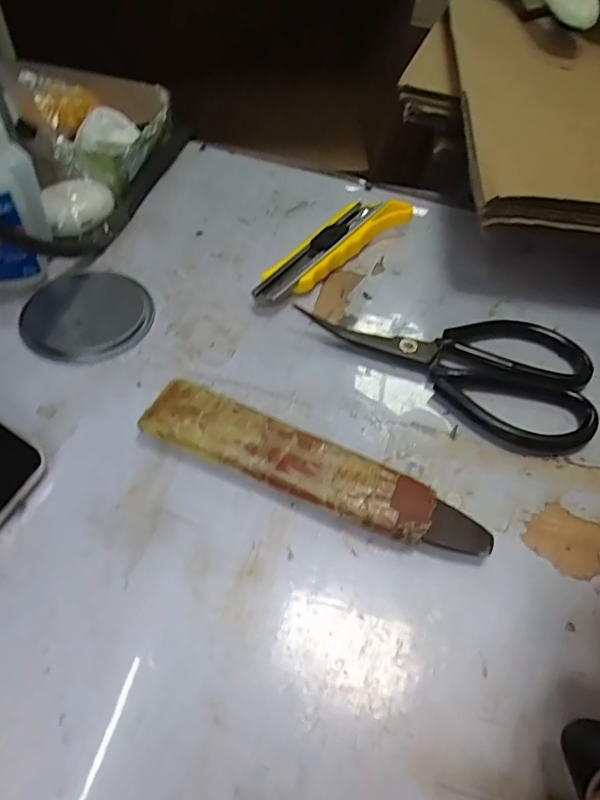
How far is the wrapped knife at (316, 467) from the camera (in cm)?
27.7
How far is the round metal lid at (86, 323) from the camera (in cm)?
34.8
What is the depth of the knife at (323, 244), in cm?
38.6
